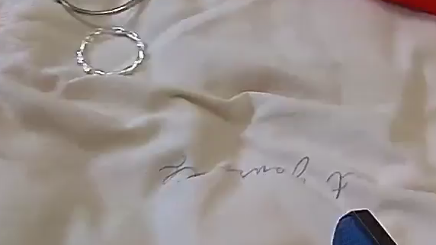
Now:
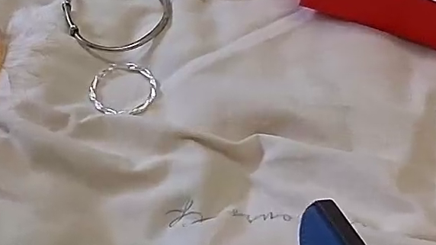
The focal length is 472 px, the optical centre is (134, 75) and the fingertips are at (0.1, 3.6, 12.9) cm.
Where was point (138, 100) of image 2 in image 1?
[126, 62]
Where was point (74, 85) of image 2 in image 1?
[61, 49]
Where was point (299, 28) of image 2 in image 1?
out of view
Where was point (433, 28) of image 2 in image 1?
out of view
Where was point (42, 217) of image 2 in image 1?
[33, 179]
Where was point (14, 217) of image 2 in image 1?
[4, 179]
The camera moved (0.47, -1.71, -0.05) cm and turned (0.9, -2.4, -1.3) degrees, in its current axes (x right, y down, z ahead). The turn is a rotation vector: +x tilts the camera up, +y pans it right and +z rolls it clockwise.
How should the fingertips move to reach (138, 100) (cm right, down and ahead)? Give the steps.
Same point in image 1: (126, 62)
Lens distortion: small
With the camera's turn undone = (126, 62) rotated by (-0.9, 2.4, 1.3) degrees = (146, 69)
Parallax in y = 69 − 100 = -31 px
Pixels from centre = 69 − 75 = -6 px
Depth = (focal length × move down − pixels from centre × move ahead) / parallax = (472 × (-1.71) − (-6) × (-0.05)) / (-31) = (-807.12 − 0.3) / (-31) = -807.42 / (-31) = 26.0 cm
Right of the camera = (x − centre x) × depth / focal length = (138 − 134) × 26.0 / 472 = 0.2 cm
Down from the camera = (y − centre y) × depth / focal length = (100 − 75) × 26.0 / 472 = 1.4 cm
From the fingertips = (right, down, depth) − fingertips = (0.2, 1.4, 26.0) − (0.1, 3.6, 12.9) = (0.1, -2.2, 13.1) cm
Between the fingers? no
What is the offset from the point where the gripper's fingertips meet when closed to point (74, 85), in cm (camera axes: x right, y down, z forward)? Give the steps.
Same point in image 1: (61, 49)
Lens distortion: small
With the camera's turn undone = (61, 49) rotated by (-0.9, 2.4, 1.3) degrees = (82, 55)
Parallax in y = 55 − 85 = -30 px
Pixels from centre = 55 − 75 = -20 px
Depth = (focal length × move down − pixels from centre × move ahead) / parallax = (472 × (-1.71) − (-20) × (-0.05)) / (-30) = (-807.12 − 1) / (-30) = -808.12 / (-30) = 26.9 cm
Right of the camera = (x − centre x) × depth / focal length = (74 − 134) × 26.9 / 472 = -3.4 cm
Down from the camera = (y − centre y) × depth / focal length = (85 − 75) × 26.9 / 472 = 0.6 cm
From the fingertips = (right, down, depth) − fingertips = (-3.4, 0.6, 26.9) − (0.1, 3.6, 12.9) = (-3.5, -3.0, 14.0) cm
Between the fingers? no
